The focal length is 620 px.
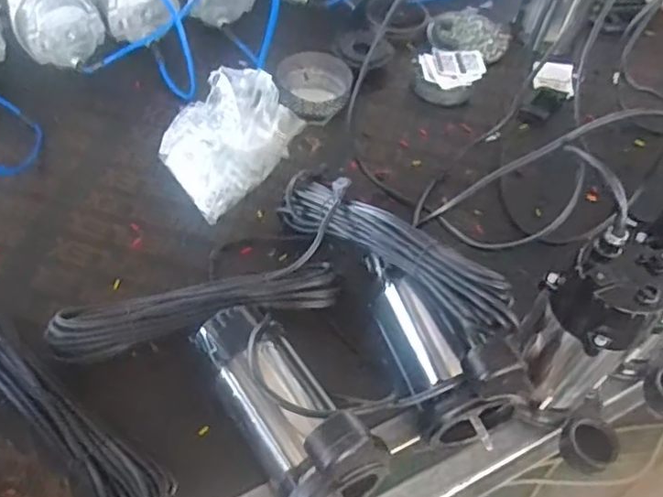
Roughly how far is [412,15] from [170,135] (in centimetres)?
53.5

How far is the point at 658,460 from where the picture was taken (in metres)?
1.53

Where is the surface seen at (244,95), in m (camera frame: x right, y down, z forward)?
(-0.124, -0.215, 0.876)

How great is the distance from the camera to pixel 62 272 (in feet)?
2.56

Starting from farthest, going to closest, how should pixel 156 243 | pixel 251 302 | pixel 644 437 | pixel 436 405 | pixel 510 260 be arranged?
pixel 644 437
pixel 510 260
pixel 156 243
pixel 251 302
pixel 436 405

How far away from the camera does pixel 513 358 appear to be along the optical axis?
0.59 meters

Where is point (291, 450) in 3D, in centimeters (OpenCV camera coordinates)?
(-4.0, 20.1, 61.1)

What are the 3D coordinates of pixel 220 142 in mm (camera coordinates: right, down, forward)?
(-155, -147, 860)

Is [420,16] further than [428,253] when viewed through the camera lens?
Yes

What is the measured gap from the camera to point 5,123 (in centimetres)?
93.4

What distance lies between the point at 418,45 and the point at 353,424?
31.23 inches

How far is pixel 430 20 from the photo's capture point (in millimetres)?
1170

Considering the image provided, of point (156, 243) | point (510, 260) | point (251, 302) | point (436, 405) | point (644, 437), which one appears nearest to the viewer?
point (436, 405)

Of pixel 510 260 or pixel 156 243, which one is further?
pixel 510 260

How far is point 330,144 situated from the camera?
974 millimetres

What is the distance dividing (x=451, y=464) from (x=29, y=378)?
18.55 inches

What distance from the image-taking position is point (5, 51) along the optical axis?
943 millimetres

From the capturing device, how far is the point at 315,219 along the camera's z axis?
792 mm

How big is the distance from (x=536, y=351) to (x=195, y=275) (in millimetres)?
417

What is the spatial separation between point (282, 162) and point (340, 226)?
0.684ft

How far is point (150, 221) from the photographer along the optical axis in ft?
2.79

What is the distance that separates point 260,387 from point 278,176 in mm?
364

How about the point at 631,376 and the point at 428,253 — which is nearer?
the point at 428,253
